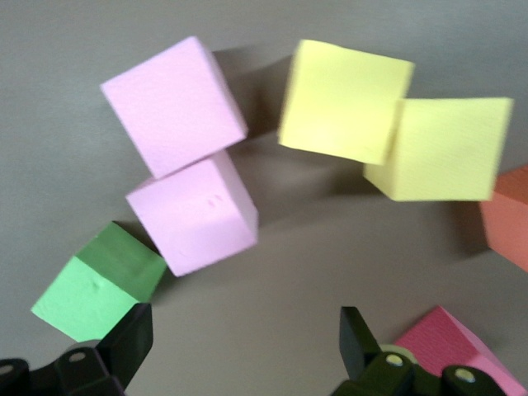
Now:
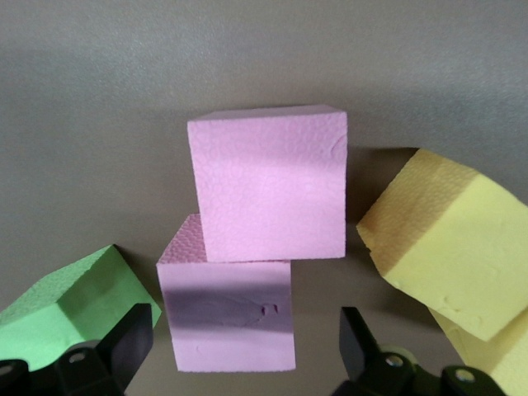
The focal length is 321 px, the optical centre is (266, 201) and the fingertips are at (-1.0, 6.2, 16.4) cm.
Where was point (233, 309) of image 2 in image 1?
[190, 211]
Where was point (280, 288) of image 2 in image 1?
[214, 180]
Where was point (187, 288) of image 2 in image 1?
[153, 206]
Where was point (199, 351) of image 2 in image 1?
[182, 253]
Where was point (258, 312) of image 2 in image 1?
[208, 206]
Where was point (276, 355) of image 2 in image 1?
[236, 236]
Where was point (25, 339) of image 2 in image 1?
[66, 292]
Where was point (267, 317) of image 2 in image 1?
[216, 207]
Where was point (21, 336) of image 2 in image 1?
[61, 290]
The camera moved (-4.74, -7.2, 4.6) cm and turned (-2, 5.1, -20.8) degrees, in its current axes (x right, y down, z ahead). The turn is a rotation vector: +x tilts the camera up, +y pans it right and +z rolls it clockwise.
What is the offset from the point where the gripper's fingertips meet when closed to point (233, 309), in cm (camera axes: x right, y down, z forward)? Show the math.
Same point in image 1: (190, 211)
Lens distortion: small
Corrected for the turn = (190, 211) rotated by (2, -5.1, 20.8) degrees = (163, 167)
Disparity in y = 167 - 309 = -142 px
Pixels from centre = 167 - 201 = -34 px
Depth = (focal length * move down - pixels from centre * move ahead) / disparity = (321 * (-7.2) - (-34) * 4.6) / (-142) = (-2311.2 - (-156.4)) / (-142) = -2154.8 / (-142) = 15.2 cm
Right of the camera = (x - centre x) * depth / focal length = (233 - 266) * 15.2 / 321 = -1.6 cm
Down from the camera = (y - centre y) * depth / focal length = (309 - 201) * 15.2 / 321 = 5.1 cm
From the fingertips = (right, down, depth) - fingertips = (-1.6, 5.1, 15.2) - (-1.0, 6.2, 16.4) = (-0.6, -1.1, -1.2) cm
Is that point where the fingertips would close? maybe
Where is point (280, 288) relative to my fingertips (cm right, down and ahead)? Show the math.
Same point in image 1: (214, 180)
Lens distortion: small
Corrected for the turn = (214, 180) rotated by (2, -5.1, 20.8) degrees = (198, 146)
Disparity in y = 146 - 288 = -142 px
Pixels from centre = 146 - 201 = -55 px
Depth = (focal length * move down - pixels from centre * move ahead) / disparity = (321 * (-7.2) - (-55) * 4.6) / (-142) = (-2311.2 - (-253)) / (-142) = -2058.2 / (-142) = 14.5 cm
Right of the camera = (x - centre x) * depth / focal length = (280 - 266) * 14.5 / 321 = 0.6 cm
Down from the camera = (y - centre y) * depth / focal length = (288 - 201) * 14.5 / 321 = 3.9 cm
From the fingertips = (right, down, depth) - fingertips = (0.6, 3.9, 14.5) - (-1.0, 6.2, 16.4) = (1.6, -2.3, -1.9) cm
Is that point where the fingertips would close? no
